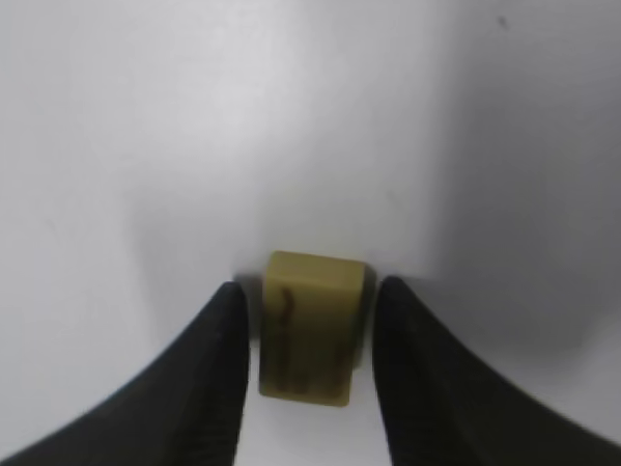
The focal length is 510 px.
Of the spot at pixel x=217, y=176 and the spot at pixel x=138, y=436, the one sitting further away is the spot at pixel x=217, y=176.
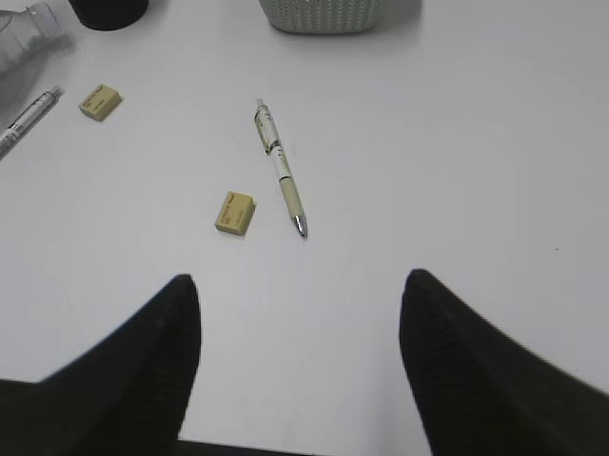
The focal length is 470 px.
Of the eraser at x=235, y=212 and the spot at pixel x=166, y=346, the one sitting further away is the eraser at x=235, y=212.
